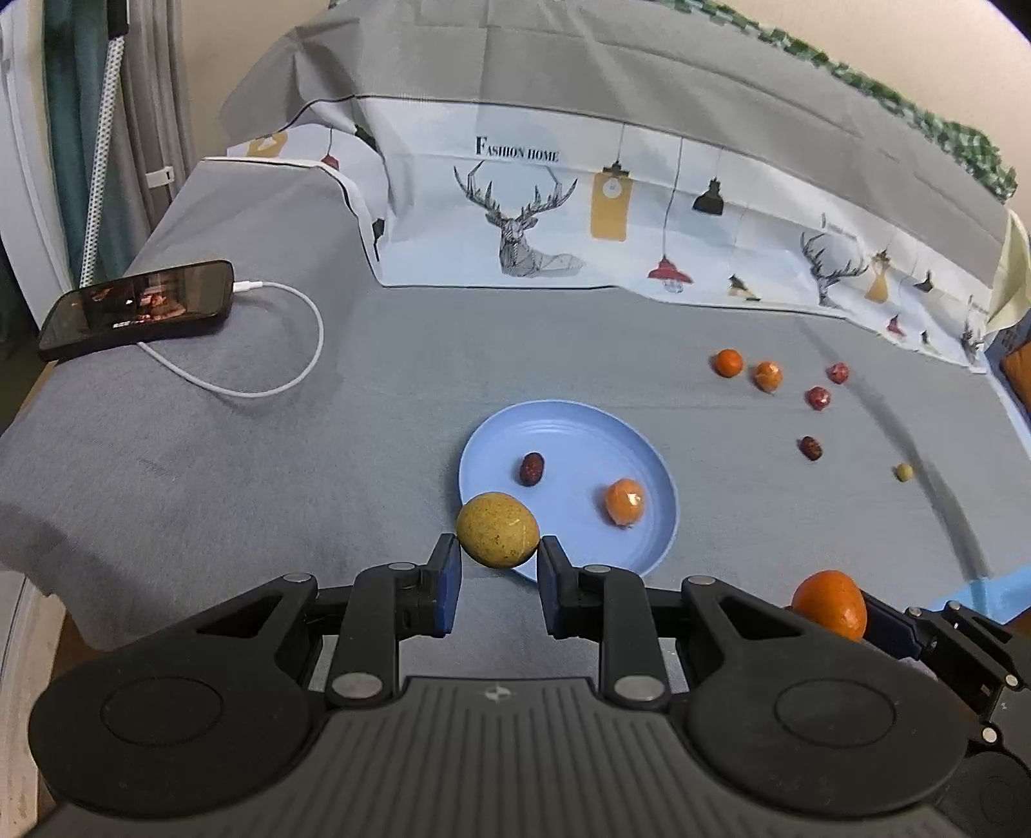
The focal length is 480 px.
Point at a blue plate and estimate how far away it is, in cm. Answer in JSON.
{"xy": [588, 449], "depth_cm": 45.6}
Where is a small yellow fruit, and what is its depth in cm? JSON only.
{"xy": [495, 528], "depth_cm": 13.9}
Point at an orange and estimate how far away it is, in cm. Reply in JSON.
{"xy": [828, 597], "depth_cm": 14.8}
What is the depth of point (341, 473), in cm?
37.2
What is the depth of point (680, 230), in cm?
69.9
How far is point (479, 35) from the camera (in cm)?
51.2
